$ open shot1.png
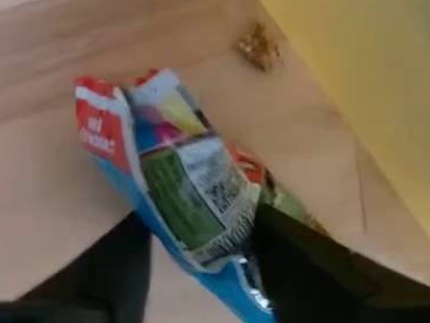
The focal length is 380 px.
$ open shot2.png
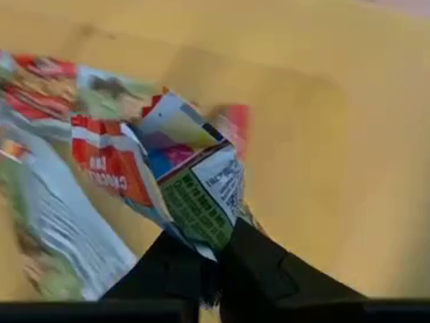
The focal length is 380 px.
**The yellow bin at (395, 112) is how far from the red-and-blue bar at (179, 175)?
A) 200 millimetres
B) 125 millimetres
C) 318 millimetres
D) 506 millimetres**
A

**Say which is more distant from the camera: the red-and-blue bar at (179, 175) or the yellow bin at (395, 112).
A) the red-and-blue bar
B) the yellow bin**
B

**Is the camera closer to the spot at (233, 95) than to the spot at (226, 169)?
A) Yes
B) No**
B

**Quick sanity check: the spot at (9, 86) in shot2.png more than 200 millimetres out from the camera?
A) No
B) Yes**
A

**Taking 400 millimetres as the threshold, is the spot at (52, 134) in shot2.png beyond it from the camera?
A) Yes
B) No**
B

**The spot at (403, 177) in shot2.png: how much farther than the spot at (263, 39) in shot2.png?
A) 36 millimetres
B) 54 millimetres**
A

